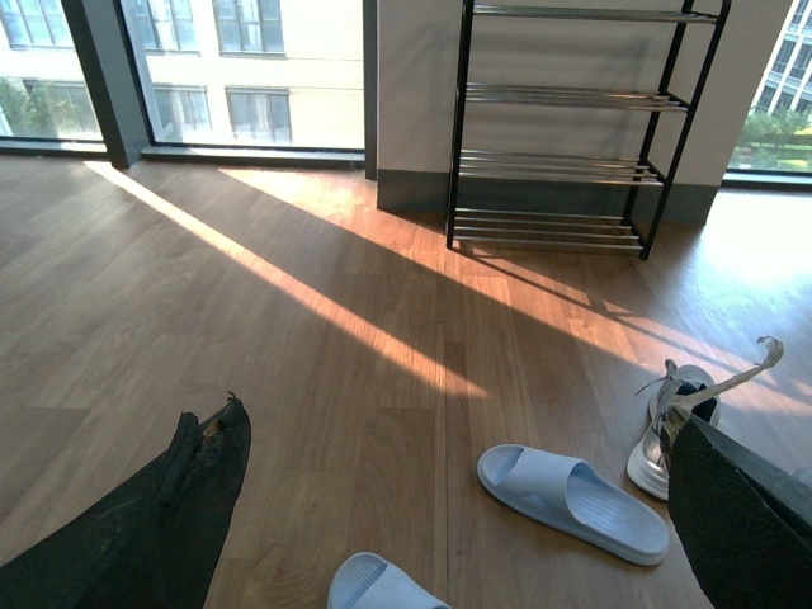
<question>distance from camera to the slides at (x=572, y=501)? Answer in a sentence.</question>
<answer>Seen from the camera, the slides at (x=572, y=501) lies at a depth of 62.9 centimeters.</answer>
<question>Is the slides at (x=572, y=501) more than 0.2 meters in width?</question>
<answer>no</answer>
